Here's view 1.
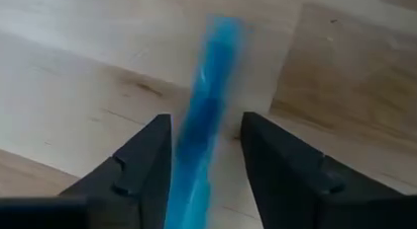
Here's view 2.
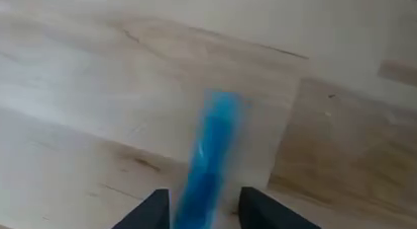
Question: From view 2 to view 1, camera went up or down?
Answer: down

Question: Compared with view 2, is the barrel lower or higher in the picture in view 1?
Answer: higher

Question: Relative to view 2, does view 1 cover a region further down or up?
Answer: down

